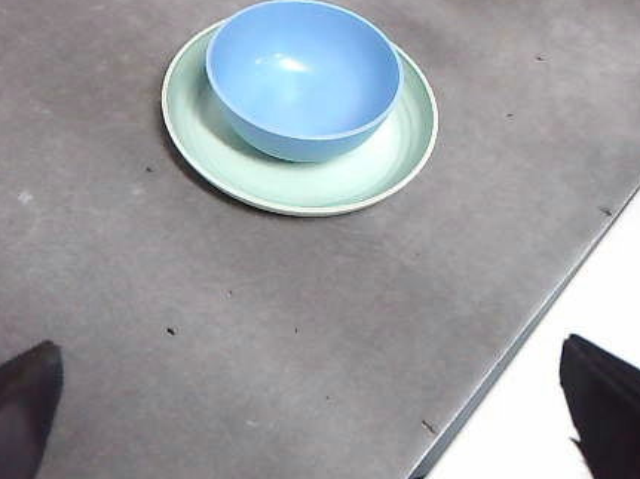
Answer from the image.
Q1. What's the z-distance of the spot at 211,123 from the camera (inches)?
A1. 19.0

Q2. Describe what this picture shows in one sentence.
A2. An empty blue bowl sits on a pale green plate on a grey surface, with dark gripper fingers at the lower left and right edges.

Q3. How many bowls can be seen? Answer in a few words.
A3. Just one

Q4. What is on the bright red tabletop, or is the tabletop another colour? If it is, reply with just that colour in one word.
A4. Grey

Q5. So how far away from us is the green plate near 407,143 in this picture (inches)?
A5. 19.5

